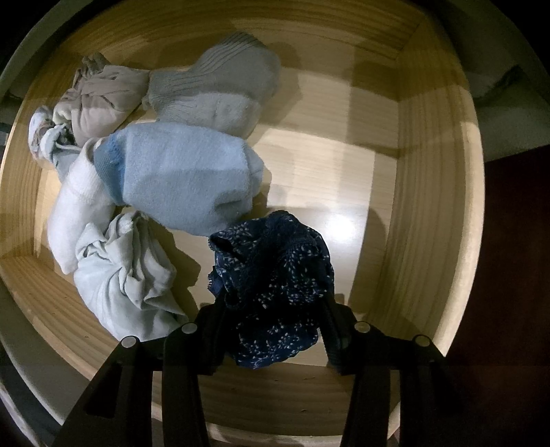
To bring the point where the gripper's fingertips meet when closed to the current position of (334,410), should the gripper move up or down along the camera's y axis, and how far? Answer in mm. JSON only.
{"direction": "down", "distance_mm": 65}

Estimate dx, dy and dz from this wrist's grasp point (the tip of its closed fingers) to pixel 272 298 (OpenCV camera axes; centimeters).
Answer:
(-0.2, -0.7, -3.7)

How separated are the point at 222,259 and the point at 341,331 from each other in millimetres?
62

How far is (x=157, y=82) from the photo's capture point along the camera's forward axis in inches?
3.66

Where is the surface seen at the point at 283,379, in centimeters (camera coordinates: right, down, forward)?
(0.6, 9.7, 11.6)

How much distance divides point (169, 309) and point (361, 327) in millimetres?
100

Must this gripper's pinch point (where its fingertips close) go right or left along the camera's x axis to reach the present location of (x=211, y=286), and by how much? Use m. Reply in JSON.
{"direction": "left", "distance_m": 0.033}

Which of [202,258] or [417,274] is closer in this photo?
[417,274]

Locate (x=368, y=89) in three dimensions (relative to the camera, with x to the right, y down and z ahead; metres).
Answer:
(0.076, -0.115, 0.129)

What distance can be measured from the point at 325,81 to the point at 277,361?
0.613 ft

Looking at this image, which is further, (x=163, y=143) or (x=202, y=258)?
(x=202, y=258)

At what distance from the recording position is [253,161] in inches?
3.89

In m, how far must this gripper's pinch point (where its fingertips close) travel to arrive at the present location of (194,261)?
0.06

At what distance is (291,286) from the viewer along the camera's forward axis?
0.303 ft

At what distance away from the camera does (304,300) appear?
0.09 metres

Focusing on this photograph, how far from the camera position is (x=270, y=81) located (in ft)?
0.34

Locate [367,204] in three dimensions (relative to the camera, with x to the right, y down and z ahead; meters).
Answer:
(0.064, -0.020, 0.134)

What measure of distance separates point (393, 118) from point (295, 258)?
0.14 meters

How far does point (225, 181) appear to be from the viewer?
9.5 cm

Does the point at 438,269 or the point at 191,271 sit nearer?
the point at 438,269

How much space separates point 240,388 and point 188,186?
0.386 ft

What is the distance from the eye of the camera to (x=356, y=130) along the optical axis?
13.2 cm

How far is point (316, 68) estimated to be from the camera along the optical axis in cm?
13.0

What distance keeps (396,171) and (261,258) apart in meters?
0.12

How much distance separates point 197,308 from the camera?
0.14m
